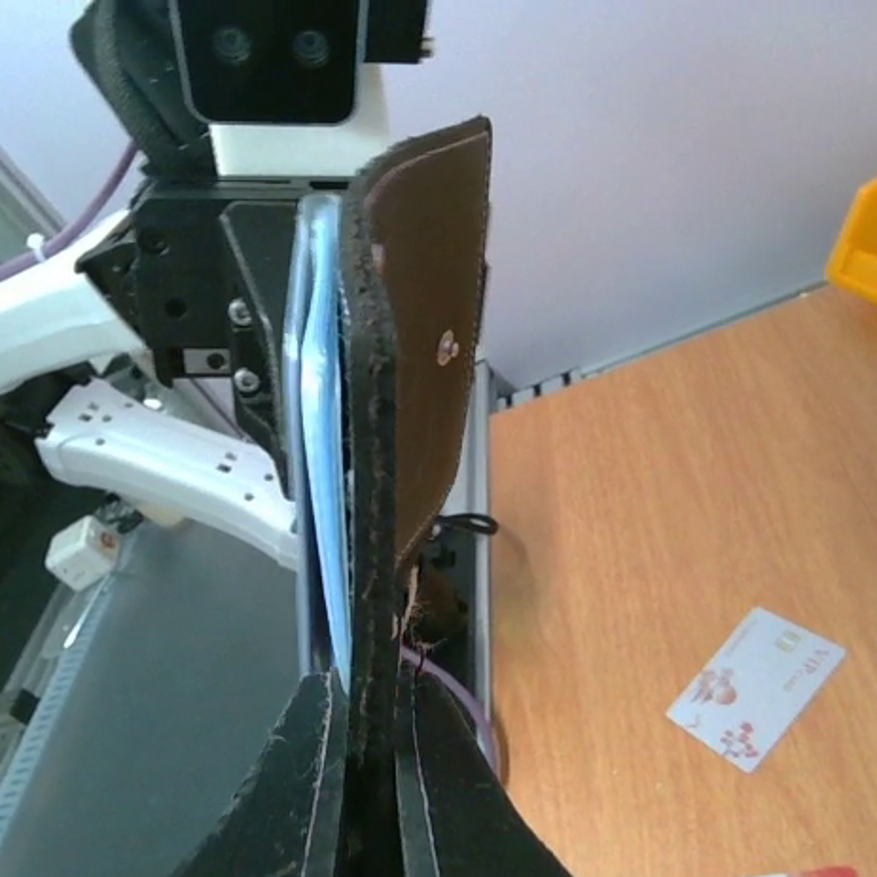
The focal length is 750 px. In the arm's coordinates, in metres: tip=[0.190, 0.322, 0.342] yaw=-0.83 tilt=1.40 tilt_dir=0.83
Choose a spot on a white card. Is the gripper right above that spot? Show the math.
White card: pixel (773, 663)
Where the gripper would land: below the image
Gap right in the image ≈ 0.070 m
Gap up in the image ≈ 0.196 m
Image right, in the arm's axes = (cos(yaw), sin(yaw)) = (cos(-0.83), sin(-0.83)) = (0.675, -0.738)
Image up, in the arm's axes = (-sin(yaw), cos(yaw)) = (0.738, 0.675)
Move = gap right × image right + gap up × image up = 0.070 × (0.675, -0.738) + 0.196 × (0.738, 0.675) = (0.192, 0.081) m
New position = tip + move = (0.190, 0.322) + (0.192, 0.081) = (0.382, 0.403) m
Distance to move = √(0.192² + 0.081²) = 0.208 m
Lined up (within 0.02 m)? 0.208 ≥ 0.02, so no
